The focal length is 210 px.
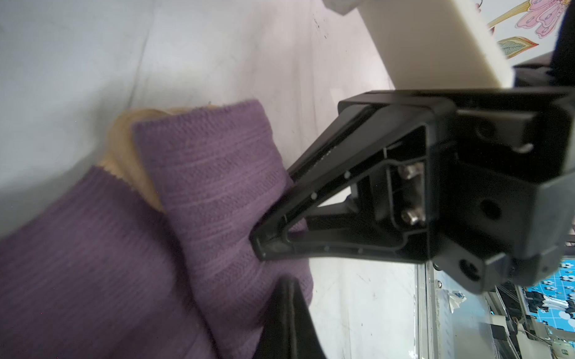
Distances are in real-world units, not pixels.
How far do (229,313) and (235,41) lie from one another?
0.142 metres

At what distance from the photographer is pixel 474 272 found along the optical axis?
80 mm

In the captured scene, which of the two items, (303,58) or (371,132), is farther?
(303,58)

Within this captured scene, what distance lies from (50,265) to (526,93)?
149 millimetres

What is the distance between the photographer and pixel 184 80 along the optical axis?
4.06 inches

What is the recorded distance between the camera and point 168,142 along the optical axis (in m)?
0.064

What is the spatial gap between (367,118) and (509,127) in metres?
0.048

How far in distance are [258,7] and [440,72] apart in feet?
0.464

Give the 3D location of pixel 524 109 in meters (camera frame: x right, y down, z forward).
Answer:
(0.074, -0.020, 0.064)

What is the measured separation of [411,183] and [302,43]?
17.0 cm

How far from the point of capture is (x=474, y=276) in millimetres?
81

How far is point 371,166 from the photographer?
3.03 inches

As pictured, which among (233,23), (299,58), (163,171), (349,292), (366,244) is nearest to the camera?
(163,171)

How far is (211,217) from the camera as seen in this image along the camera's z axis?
0.244 ft

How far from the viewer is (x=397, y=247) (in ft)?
0.299

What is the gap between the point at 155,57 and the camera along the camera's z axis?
0.314 feet

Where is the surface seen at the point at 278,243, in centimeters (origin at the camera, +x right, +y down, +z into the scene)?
(-0.4, 2.5, 8.8)

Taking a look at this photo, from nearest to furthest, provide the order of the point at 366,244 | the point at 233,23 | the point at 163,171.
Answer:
the point at 163,171, the point at 366,244, the point at 233,23

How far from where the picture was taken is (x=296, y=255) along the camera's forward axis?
0.296 ft

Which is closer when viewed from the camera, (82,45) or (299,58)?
(82,45)

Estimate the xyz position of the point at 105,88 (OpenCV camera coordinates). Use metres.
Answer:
(-0.070, -0.033, 0.080)

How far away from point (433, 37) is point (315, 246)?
0.090 metres

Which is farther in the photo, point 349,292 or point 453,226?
point 349,292
